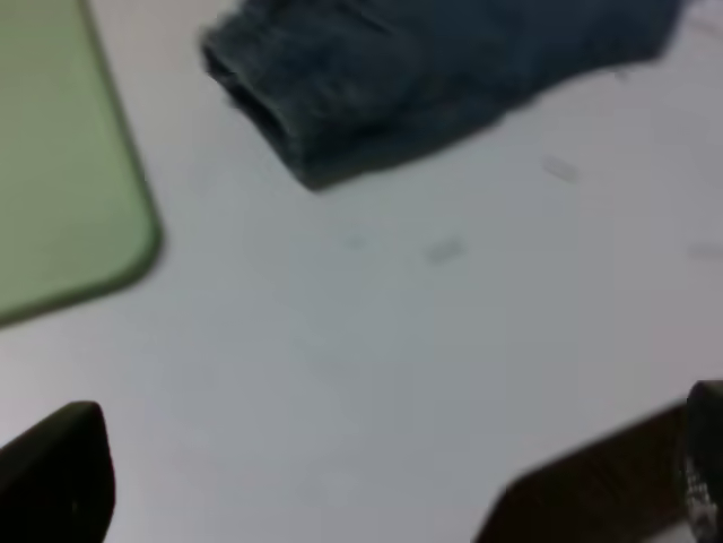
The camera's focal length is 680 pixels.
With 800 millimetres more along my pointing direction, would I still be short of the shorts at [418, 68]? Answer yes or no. No
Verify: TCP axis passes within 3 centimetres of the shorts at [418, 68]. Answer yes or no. No
